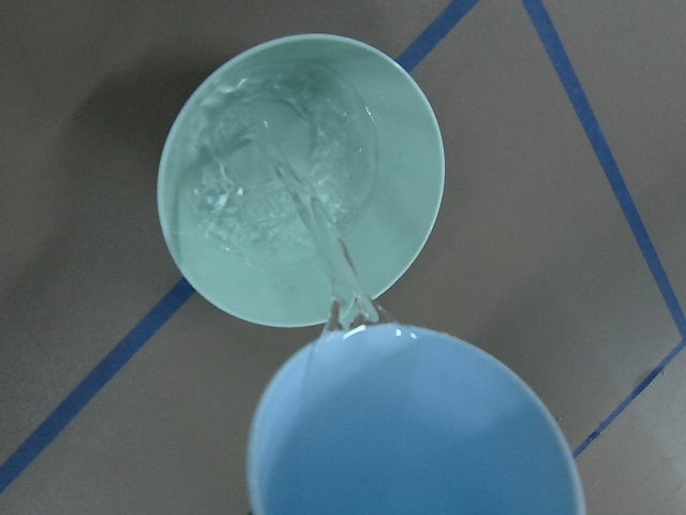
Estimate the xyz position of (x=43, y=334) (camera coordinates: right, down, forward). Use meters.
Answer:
(-0.135, 0.035, 0.221)

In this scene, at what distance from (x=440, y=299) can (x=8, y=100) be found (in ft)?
0.784

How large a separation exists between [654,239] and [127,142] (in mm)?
365

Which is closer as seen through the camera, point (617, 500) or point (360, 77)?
point (360, 77)

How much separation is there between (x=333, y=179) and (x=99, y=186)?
0.104m

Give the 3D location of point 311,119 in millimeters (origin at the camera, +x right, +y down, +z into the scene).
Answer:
(-15, -62, 227)

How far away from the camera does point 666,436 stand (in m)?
0.507

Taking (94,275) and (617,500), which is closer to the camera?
(94,275)

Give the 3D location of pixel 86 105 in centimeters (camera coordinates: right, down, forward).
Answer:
(-10.1, -5.9, 19.4)

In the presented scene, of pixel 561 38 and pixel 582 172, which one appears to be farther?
pixel 582 172

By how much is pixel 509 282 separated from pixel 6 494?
306 millimetres

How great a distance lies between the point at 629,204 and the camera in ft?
1.129

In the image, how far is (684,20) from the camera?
298 millimetres

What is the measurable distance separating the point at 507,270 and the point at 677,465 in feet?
1.363

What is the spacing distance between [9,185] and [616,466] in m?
0.553

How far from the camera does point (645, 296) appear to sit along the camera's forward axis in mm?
394

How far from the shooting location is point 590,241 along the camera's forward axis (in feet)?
1.123

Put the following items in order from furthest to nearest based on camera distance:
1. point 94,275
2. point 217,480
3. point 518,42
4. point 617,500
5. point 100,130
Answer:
point 617,500 > point 217,480 > point 518,42 > point 94,275 > point 100,130

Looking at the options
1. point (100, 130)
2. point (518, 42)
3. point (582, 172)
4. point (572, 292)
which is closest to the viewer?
point (100, 130)

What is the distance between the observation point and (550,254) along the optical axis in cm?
33.2

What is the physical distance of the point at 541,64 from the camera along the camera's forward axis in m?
0.270

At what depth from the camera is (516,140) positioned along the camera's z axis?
283 millimetres

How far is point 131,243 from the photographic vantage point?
221mm
